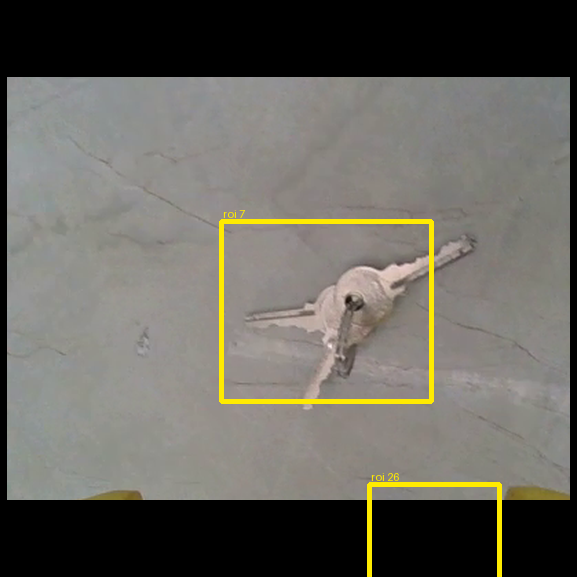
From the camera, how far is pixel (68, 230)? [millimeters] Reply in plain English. 183mm.
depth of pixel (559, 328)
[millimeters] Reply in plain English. Depth: 131mm.
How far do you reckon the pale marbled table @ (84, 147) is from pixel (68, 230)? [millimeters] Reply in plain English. My estimate is 29mm.
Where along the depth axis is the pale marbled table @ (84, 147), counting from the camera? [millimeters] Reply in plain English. That's 171mm.
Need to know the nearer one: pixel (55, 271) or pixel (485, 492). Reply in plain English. I'd say pixel (485, 492).
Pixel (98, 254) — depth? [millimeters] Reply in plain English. Approximately 181mm.
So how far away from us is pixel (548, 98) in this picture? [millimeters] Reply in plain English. I'd say 118mm.
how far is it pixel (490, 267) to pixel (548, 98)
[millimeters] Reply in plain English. 40mm or so.
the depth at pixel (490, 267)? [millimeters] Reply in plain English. 133mm, roughly.
